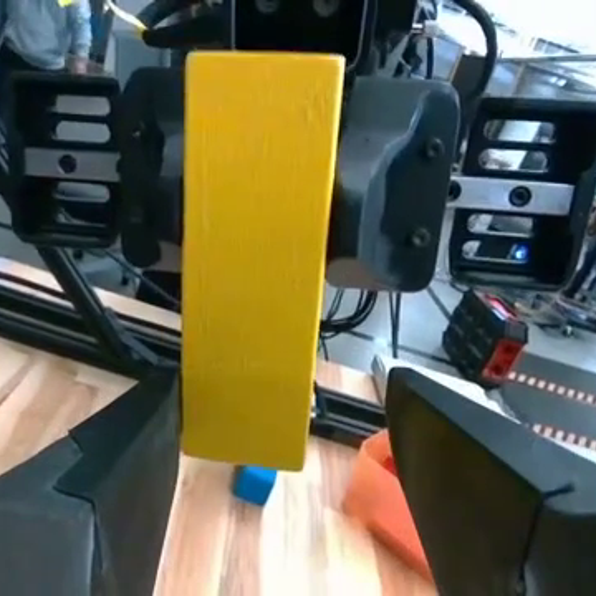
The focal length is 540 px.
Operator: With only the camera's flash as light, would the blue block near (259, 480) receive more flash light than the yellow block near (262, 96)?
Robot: no
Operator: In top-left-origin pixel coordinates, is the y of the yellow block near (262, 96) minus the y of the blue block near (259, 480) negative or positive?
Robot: negative
